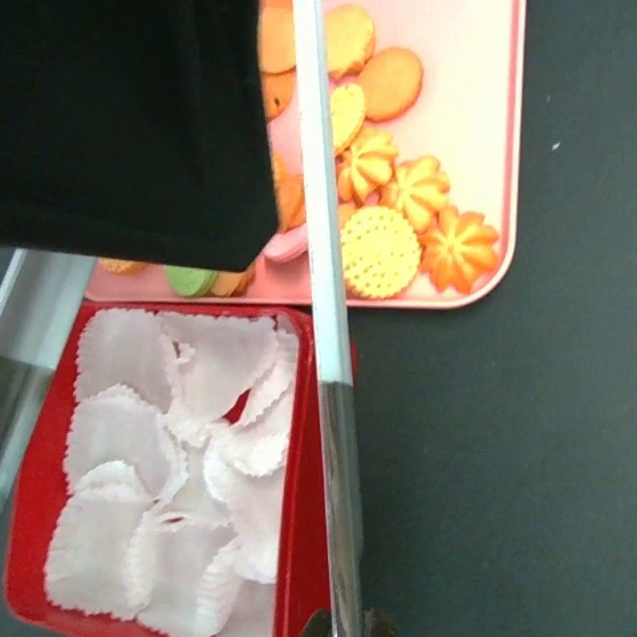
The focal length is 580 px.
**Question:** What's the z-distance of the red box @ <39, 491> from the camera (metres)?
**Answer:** 0.35 metres from the camera.

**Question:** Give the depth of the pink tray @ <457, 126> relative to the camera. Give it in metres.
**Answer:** Around 0.31 metres.

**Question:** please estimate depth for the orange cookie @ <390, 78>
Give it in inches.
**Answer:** It's about 13 inches away.

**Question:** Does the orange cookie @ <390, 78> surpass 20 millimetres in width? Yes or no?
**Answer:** Yes

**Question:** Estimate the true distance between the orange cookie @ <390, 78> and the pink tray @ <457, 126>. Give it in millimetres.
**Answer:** Roughly 48 millimetres in a straight line.

